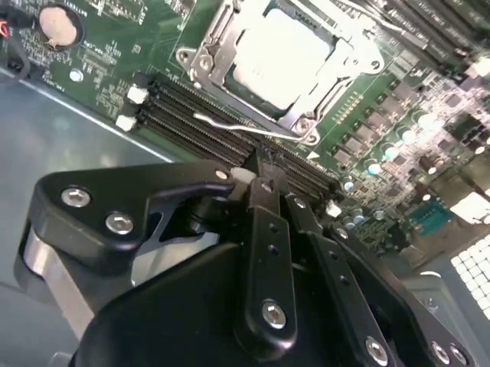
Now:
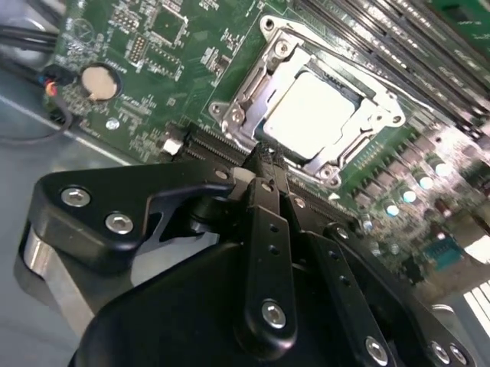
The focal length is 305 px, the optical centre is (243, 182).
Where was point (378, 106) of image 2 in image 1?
[354, 49]
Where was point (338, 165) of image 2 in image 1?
[314, 118]
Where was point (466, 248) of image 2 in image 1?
[453, 208]
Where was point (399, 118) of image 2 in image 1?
[377, 63]
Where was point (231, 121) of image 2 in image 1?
[199, 69]
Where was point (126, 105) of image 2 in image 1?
[90, 54]
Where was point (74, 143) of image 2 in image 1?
[36, 96]
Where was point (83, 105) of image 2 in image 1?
[44, 54]
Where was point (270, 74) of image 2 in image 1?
[237, 12]
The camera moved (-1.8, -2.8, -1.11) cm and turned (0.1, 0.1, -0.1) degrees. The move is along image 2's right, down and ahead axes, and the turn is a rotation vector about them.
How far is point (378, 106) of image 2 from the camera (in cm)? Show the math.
Match in image 1: (354, 49)
Lens distortion: small
Corrected for the turn = (354, 49) rotated by (-0.1, -0.1, 0.1) degrees = (354, 50)
Shift in y = 50 - 106 = -56 px
Pixels from centre = 50 - 182 = -132 px
Depth = (focal length * move down - pixels from centre * move ahead) / shift = (305 * (-2.8) - (-132) * (-1.11)) / (-56) = (-854 - 146.52) / (-56) = -1000.52 / (-56) = 17.9 cm
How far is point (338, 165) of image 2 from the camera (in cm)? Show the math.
Match in image 1: (314, 118)
Lens distortion: small
Corrected for the turn = (314, 118) rotated by (-0.1, -0.1, 0.1) degrees = (314, 119)
Shift in y = 119 - 165 = -46 px
Pixels from centre = 119 - 182 = -63 px
Depth = (focal length * move down - pixels from centre * move ahead) / shift = (305 * (-2.8) - (-63) * (-1.11)) / (-46) = (-854 - 69.93) / (-46) = -923.93 / (-46) = 20.1 cm
